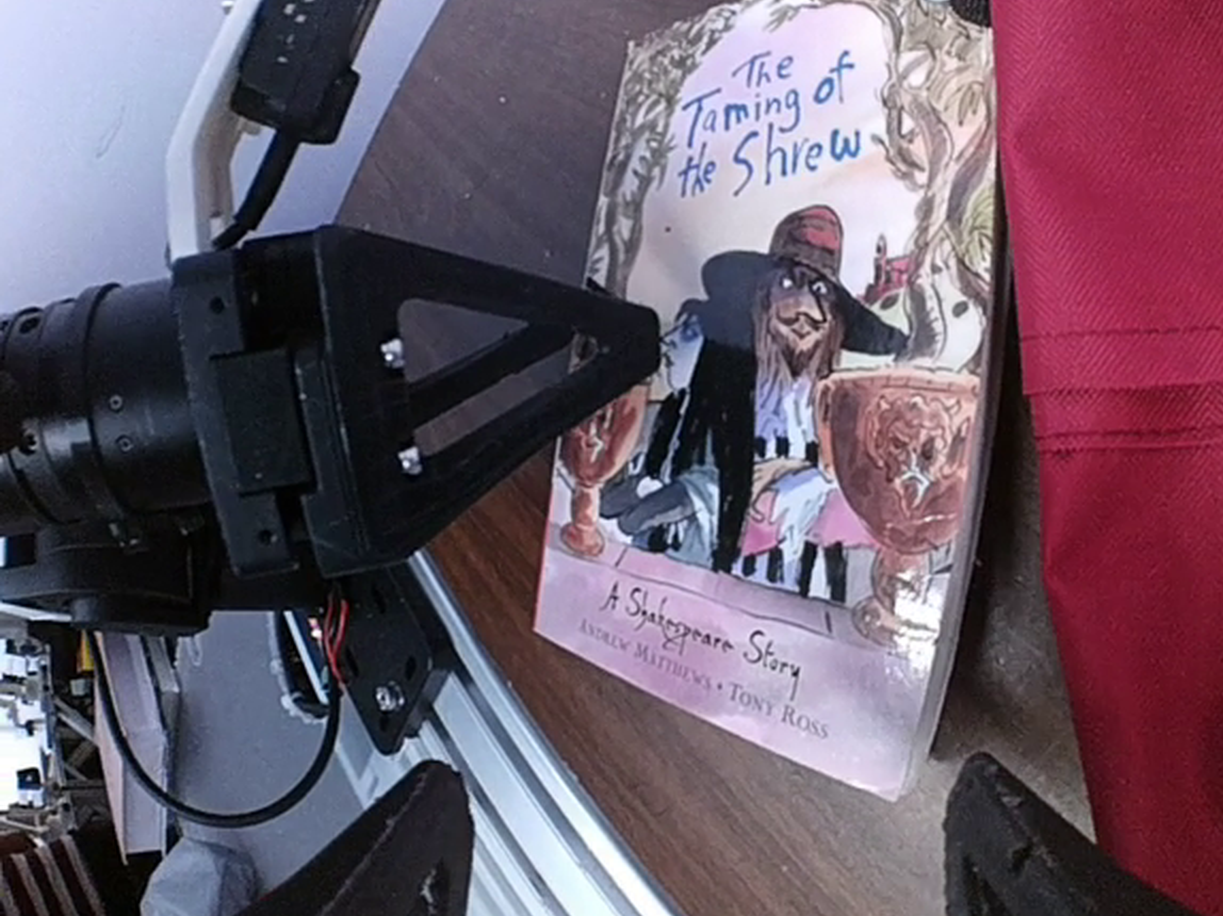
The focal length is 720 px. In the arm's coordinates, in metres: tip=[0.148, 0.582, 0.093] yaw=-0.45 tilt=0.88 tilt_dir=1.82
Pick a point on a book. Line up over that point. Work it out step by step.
Book: pixel (759, 542)
Where the gripper would land: (865, 732)
Gap right in the picture ≈ -0.026 m
Gap up in the picture ≈ 0.040 m
Picture right, in the arm's axes = (cos(yaw), sin(yaw)) = (cos(-0.45), sin(-0.45)) = (0.900, -0.435)
Picture up, in the arm's axes = (-sin(yaw), cos(yaw)) = (0.435, 0.900)
Move = gap right · picture right + gap up · picture up = -0.026 · (0.900, -0.435) + 0.040 · (0.435, 0.900) = (-0.006, 0.047) m
New position = tip + move = (0.148, 0.582) + (-0.006, 0.047) = (0.142, 0.629) m
Distance to move = √((-0.006)² + 0.047²) = 0.047 m
Lined up before moving (within 0.02 m)? 0.047 ≥ 0.02, so no
